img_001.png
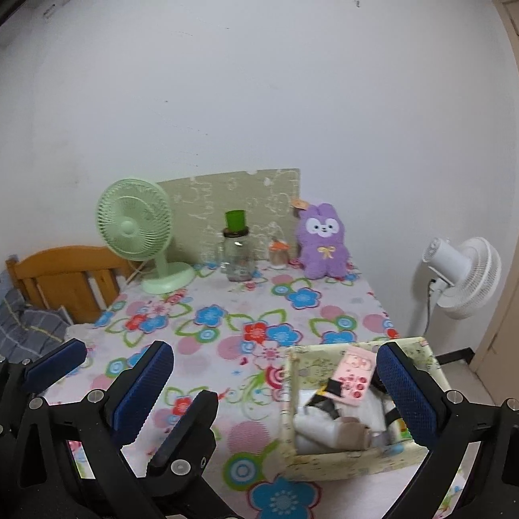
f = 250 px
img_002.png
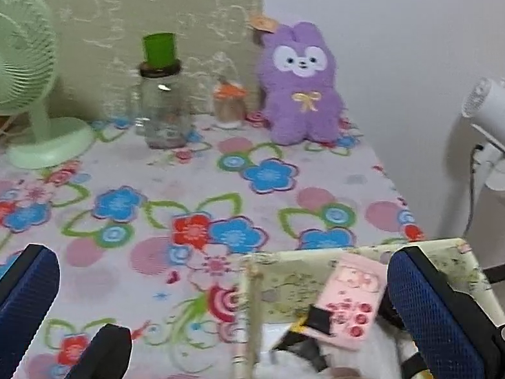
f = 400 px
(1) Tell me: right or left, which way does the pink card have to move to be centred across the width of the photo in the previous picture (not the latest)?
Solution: Left
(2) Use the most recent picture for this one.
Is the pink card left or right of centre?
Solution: Right
